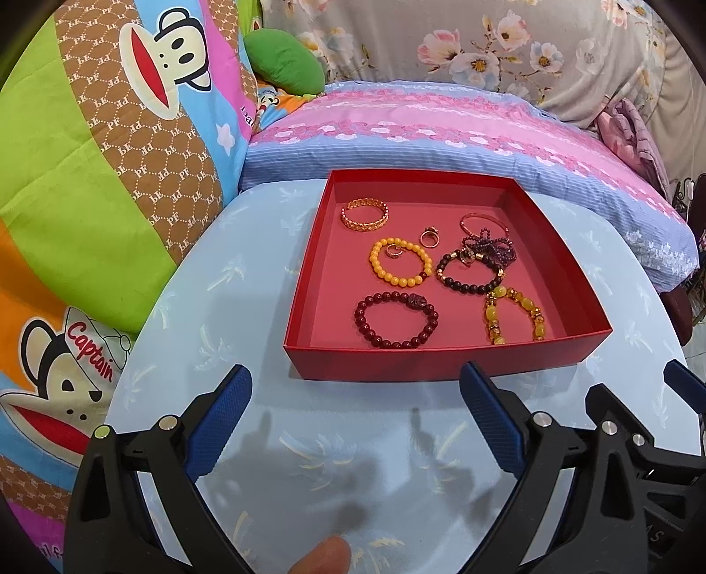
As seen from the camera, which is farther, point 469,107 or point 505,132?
point 469,107

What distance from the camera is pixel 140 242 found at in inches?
9.23

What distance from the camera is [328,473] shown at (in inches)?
5.66

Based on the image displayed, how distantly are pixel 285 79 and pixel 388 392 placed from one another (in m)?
0.882

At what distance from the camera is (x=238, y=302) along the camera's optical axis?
24.2cm

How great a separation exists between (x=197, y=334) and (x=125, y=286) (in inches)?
4.45

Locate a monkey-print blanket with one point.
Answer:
(110, 155)

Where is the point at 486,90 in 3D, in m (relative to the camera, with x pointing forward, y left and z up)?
(0.828, -0.566, 0.835)

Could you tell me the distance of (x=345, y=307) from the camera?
230 mm

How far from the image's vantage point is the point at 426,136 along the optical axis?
17.17 inches

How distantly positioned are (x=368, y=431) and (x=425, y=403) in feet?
0.143

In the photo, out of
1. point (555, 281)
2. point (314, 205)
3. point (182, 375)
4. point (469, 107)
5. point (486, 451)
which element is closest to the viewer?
point (486, 451)

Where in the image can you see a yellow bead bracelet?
(400, 264)

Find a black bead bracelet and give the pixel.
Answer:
(468, 272)

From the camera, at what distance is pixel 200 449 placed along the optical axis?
64 millimetres

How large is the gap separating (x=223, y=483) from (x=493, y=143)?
24.75 inches

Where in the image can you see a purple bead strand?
(488, 247)

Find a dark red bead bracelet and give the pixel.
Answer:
(396, 320)

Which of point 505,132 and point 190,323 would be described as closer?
point 190,323

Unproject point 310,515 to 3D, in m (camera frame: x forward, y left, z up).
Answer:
(0.124, 0.026, -0.144)

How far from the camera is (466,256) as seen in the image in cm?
26.2

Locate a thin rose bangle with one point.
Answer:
(486, 223)

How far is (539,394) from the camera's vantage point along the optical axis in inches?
6.34
